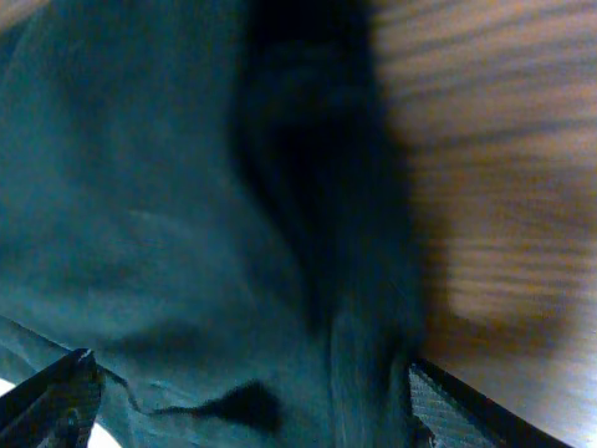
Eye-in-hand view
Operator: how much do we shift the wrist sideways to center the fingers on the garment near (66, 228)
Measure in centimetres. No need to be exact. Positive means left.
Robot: +7
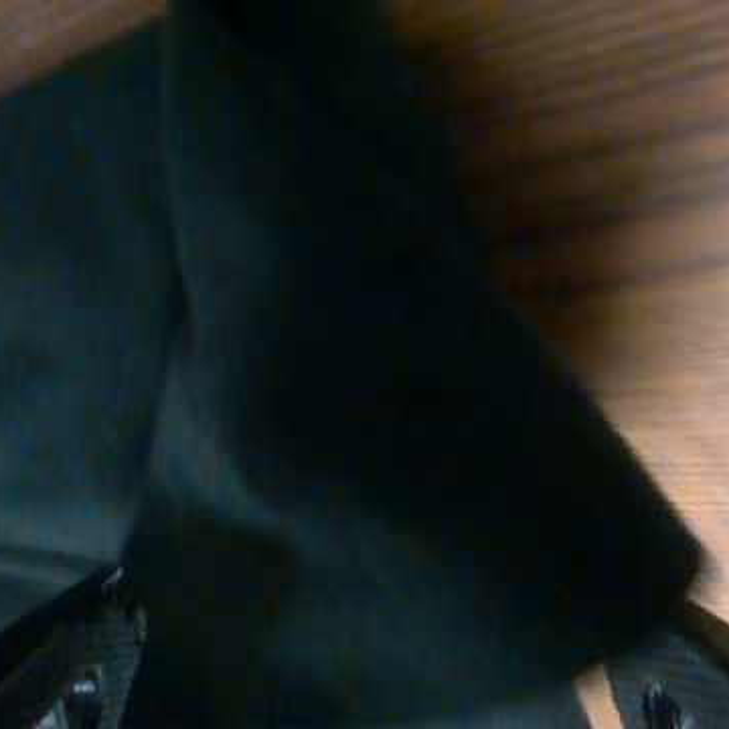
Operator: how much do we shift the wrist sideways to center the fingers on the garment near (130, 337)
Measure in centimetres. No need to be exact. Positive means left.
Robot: +5
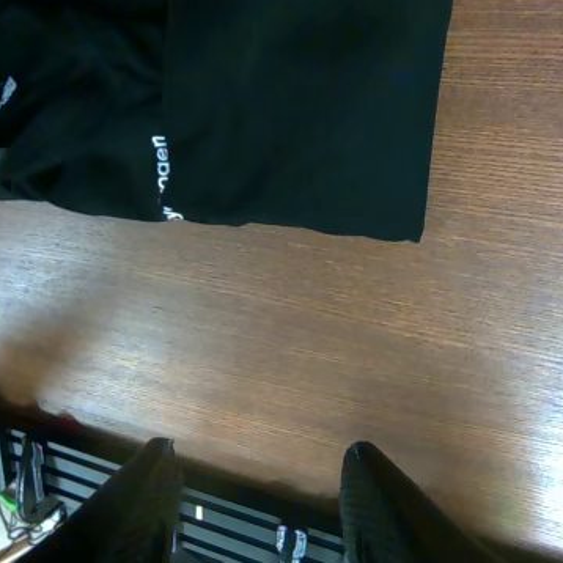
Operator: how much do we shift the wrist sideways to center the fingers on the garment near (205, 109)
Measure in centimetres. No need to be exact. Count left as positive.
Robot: +3
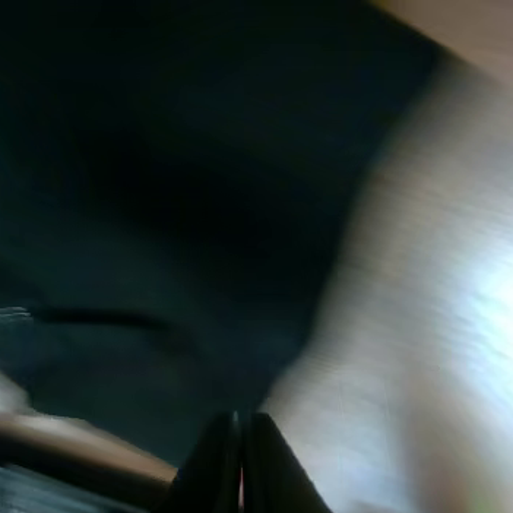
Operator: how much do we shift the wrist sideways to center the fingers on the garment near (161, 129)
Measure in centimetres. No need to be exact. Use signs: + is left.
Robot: +3
